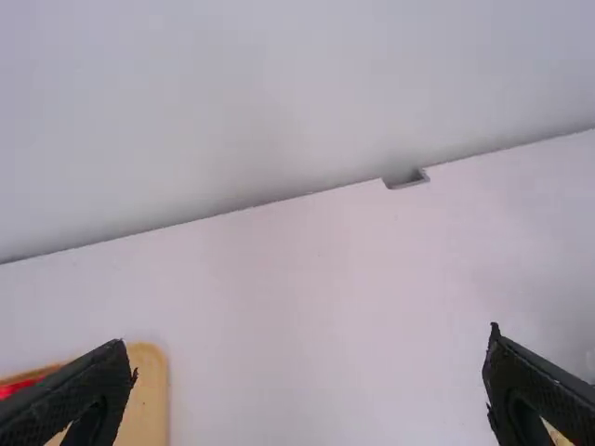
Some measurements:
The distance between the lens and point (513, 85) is 51.6 cm.
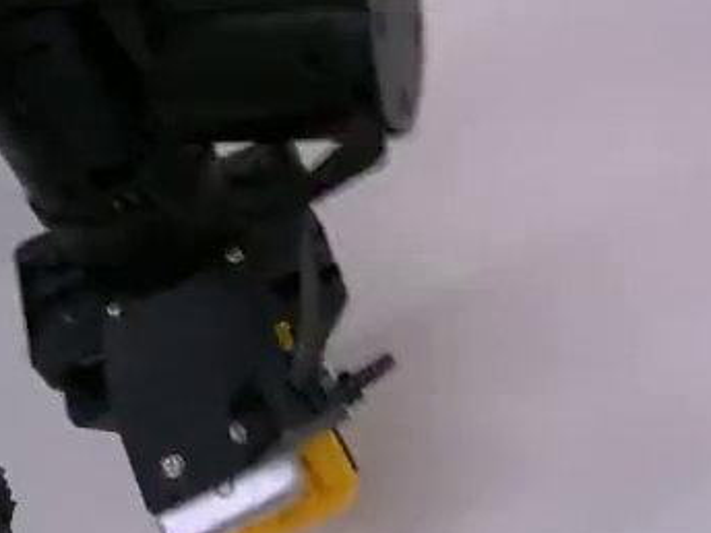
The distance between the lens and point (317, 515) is 33.7 cm.
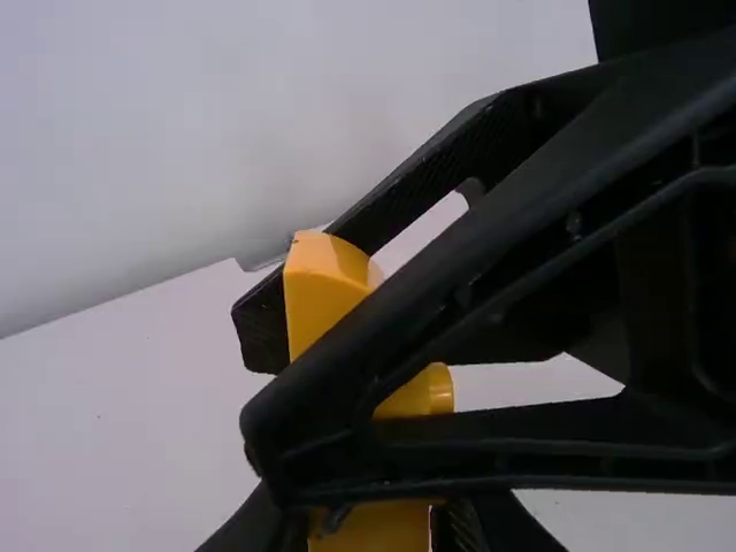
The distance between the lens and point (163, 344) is 33.6 cm.
